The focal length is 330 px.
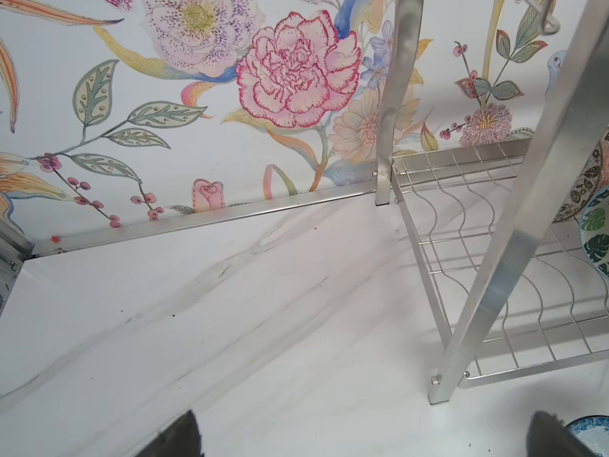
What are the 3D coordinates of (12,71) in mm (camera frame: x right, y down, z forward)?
(-294, -150, 414)

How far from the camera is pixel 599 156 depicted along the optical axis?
31.6 cm

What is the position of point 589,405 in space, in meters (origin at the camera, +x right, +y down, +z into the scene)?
(0.286, 0.166, 0.284)

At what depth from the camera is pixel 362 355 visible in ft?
1.19

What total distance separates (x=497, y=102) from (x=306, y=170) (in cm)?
31.5

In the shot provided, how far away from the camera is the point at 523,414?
0.29m

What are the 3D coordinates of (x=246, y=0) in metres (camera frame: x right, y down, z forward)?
(-0.057, -0.225, 0.380)

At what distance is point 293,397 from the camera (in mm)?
350

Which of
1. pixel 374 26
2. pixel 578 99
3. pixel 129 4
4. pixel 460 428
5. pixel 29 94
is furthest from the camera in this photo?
pixel 29 94

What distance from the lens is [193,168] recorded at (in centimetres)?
51.6

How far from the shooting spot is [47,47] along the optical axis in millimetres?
400

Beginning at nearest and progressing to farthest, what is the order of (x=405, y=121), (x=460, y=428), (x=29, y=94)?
(x=460, y=428)
(x=29, y=94)
(x=405, y=121)

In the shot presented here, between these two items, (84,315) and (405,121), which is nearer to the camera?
(84,315)

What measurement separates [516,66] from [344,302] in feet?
1.33

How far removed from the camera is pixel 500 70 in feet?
1.48

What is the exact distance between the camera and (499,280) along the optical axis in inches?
6.18

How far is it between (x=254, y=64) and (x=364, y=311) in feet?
1.00

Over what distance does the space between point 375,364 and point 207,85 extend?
0.36 metres

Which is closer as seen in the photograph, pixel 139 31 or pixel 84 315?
pixel 139 31

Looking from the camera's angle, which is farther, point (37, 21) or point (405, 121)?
point (405, 121)

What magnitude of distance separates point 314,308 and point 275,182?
21.5 centimetres

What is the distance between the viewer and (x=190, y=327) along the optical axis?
1.386 ft

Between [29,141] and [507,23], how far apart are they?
24.02 inches
